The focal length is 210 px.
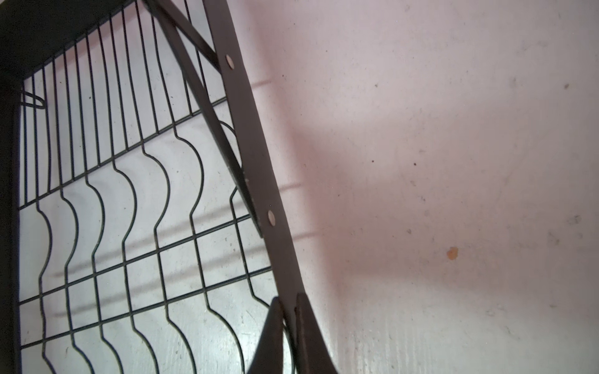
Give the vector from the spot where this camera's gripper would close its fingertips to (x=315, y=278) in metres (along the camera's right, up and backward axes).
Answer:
(0.022, -0.012, -0.058)

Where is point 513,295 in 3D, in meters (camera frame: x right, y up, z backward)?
(0.131, -0.059, -0.121)

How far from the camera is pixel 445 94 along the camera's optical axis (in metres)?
0.144

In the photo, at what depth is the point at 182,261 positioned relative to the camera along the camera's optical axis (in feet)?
0.542

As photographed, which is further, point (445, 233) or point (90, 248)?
point (90, 248)

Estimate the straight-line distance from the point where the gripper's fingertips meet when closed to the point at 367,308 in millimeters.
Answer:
77

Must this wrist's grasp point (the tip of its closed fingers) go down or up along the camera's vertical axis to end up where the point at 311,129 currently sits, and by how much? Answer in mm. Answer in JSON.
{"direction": "up", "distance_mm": 93}

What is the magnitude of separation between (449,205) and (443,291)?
5.0 cm

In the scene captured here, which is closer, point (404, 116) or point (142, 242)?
point (404, 116)

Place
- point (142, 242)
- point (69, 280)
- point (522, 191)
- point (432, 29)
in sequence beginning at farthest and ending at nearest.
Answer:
point (69, 280) → point (142, 242) → point (432, 29) → point (522, 191)

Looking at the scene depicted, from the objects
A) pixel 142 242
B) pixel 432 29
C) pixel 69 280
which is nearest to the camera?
pixel 432 29

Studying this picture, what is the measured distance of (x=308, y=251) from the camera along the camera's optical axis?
6.10 inches

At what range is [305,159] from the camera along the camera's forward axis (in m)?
0.164

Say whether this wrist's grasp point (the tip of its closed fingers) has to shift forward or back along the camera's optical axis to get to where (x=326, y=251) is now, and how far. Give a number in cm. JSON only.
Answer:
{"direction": "forward", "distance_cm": 5.8}

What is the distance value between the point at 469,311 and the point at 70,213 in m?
0.336

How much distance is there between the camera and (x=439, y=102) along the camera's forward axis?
0.144 meters

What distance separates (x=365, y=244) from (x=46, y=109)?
36.3 centimetres

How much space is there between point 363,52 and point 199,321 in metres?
0.233

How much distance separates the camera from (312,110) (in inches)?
6.63

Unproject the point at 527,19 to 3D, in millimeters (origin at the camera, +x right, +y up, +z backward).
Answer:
(156, 102, -137)

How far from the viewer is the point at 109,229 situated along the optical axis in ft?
0.619

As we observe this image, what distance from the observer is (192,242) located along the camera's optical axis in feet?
0.543

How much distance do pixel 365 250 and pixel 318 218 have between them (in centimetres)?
3.8

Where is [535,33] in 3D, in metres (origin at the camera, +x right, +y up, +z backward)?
(0.159, 0.091, -0.134)

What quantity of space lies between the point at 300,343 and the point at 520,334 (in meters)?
0.141

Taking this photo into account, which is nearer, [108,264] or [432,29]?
[432,29]

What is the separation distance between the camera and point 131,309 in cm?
17.3
